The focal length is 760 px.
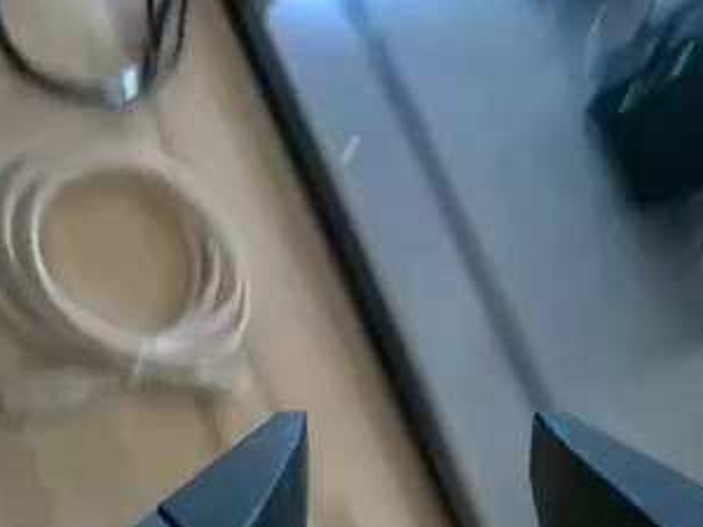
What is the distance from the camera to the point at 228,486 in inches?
3.08

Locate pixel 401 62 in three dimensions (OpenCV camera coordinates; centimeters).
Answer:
(15.8, -62.3, 239.7)

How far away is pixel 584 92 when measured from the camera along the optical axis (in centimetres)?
311.0

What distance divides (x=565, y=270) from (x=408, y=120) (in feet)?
2.322

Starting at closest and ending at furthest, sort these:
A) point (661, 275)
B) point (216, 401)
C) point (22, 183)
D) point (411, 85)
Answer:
point (22, 183) < point (216, 401) < point (411, 85) < point (661, 275)

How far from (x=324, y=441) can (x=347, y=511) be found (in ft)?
0.148

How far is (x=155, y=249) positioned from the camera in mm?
448

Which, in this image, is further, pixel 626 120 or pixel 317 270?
pixel 626 120

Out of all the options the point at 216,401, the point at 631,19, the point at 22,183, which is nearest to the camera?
the point at 22,183

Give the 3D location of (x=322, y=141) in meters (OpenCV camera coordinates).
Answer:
(-0.021, -0.088, 0.560)

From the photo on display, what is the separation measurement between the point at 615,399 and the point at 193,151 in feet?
6.813

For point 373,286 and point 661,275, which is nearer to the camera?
point 373,286

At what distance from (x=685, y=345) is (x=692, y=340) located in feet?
0.182

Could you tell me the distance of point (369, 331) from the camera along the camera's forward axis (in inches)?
20.89

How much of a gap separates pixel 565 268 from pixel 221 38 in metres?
2.055

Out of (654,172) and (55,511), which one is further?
(654,172)

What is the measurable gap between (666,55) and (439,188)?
1.247m

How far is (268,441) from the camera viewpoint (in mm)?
91

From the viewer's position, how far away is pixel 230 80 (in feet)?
1.812

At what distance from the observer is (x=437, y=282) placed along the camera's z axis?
2.083 metres

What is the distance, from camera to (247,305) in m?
0.459

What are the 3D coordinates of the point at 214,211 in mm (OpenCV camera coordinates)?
(-84, -31, 468)

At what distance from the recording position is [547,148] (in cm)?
272.0
